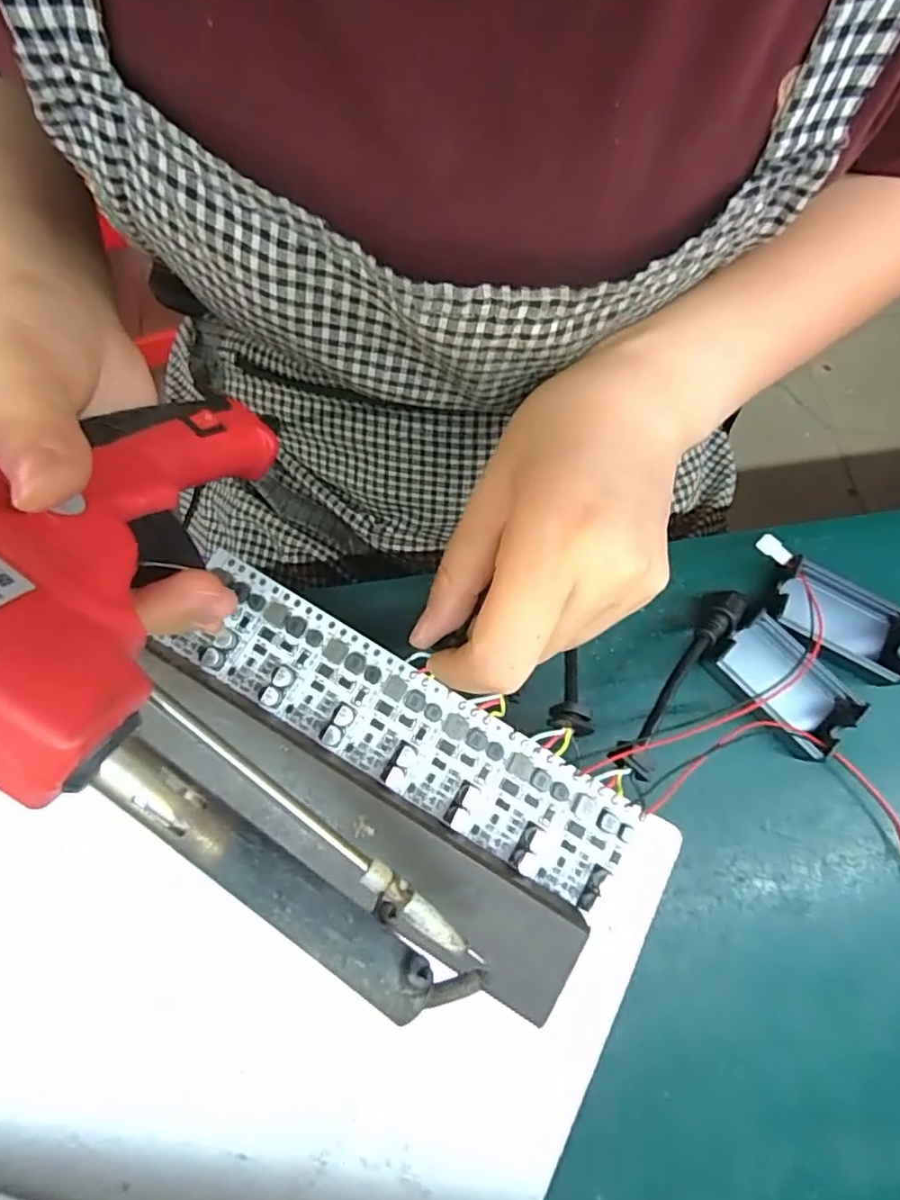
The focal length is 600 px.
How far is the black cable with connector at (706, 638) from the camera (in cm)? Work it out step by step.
Edges: (736, 591), (620, 789)
Actual size ≈ 8.3 cm
Apparent size = sqrt((736 - 620)^2 + (789 - 591)^2) = 229 px
Distance from the camera = focal length * actual size / apparent size = 600 * 8.3 / 229 = 21.7 cm
